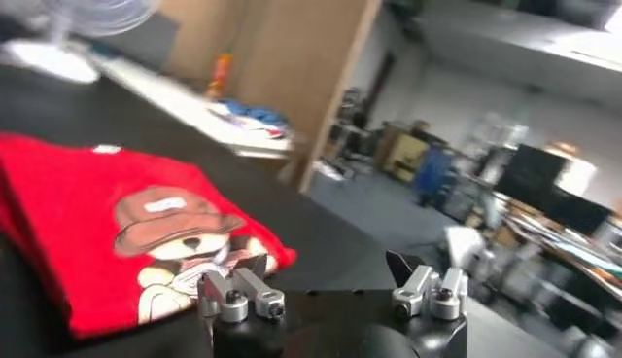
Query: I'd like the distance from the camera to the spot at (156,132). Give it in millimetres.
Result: 535 mm
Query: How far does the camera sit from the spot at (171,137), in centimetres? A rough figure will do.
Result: 55 cm
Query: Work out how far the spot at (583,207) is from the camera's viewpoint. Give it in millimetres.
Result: 1735 mm
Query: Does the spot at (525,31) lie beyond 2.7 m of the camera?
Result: yep
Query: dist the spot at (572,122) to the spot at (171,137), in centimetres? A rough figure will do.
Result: 698 cm
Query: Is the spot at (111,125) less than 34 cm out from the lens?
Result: nope
